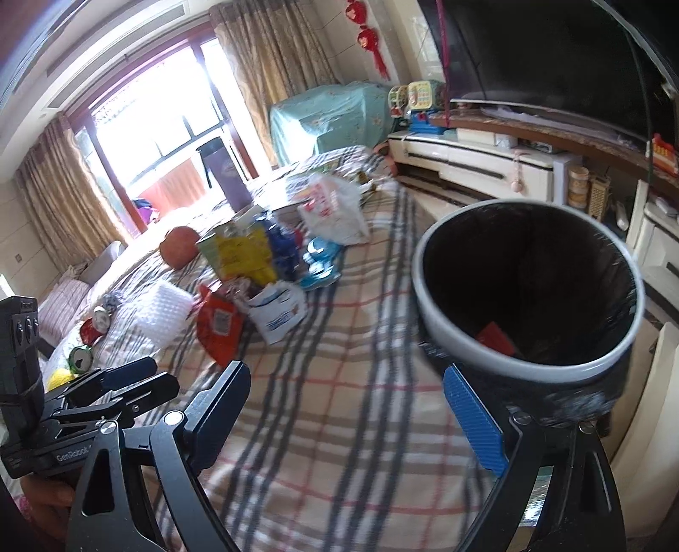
**Question:** dist the surface at (158,151) to the surface at (195,240)? Use a full sentence.
**Answer:** Measured in 3D, the distance from the surface at (158,151) to the surface at (195,240) is 384.1 centimetres.

**Question:** Estimate depth: the surface at (161,369). Use a full sentence.
**Answer:** The surface at (161,369) lies at roughly 24.7 centimetres from the camera.

**Question:** How far from the camera would you say the surface at (195,240) is? Use a full sentence.
**Answer:** In this image, the depth of the surface at (195,240) is roughly 45.3 centimetres.

**Question:** Which is closer to where the photo was taken from, the surface at (556,373) or the surface at (389,78)? Use a full sentence.
**Answer:** The surface at (556,373) and the surface at (389,78) differ in depth, and the closer of them is the surface at (556,373).

**Question:** What's the camera's distance to the surface at (283,139)? Use a full sentence.
**Answer:** Judging by eye, the surface at (283,139) is 191.0 centimetres from the camera.

**Question:** Is the surface at (473,383) nearer to the point the photo was taken from than the surface at (158,151)?
**Answer:** Yep.

**Question:** what is distance between the surface at (161,369) and the surface at (473,383)
Use a full sentence.
**Answer:** The distance from the surface at (161,369) to the surface at (473,383) is 31.7 centimetres.

